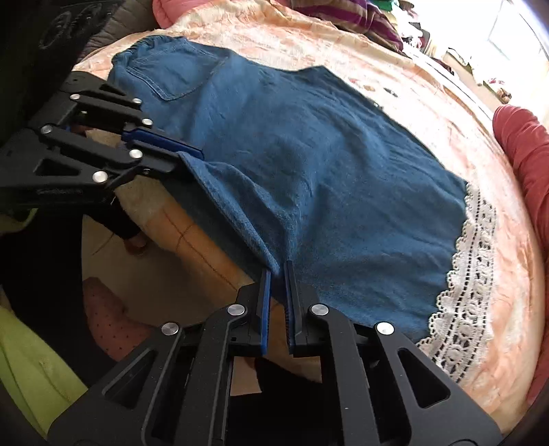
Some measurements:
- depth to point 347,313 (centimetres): 10.8
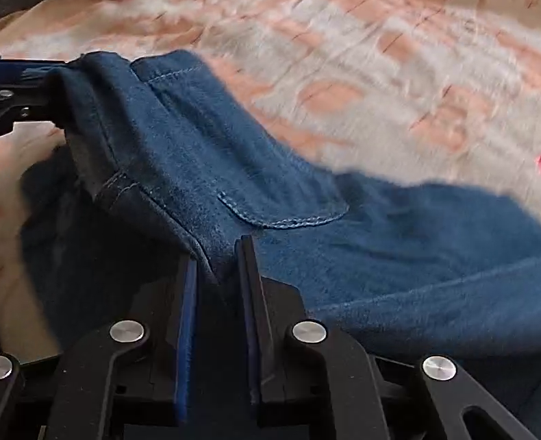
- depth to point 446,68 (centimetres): 36.3
